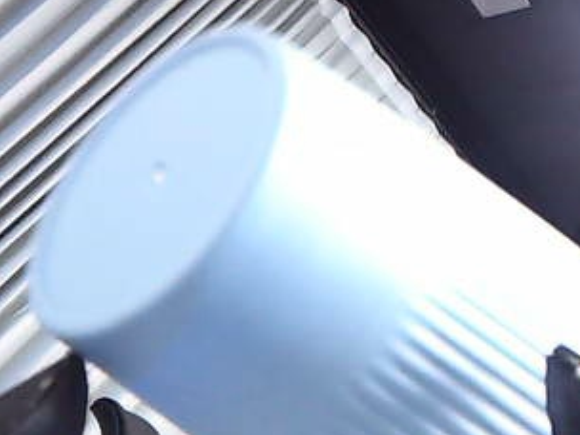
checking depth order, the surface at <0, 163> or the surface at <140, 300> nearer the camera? the surface at <140, 300>
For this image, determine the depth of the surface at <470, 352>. 5.5 in
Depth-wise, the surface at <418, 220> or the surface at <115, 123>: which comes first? the surface at <418, 220>
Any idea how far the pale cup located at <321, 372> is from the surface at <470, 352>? 1.0 in
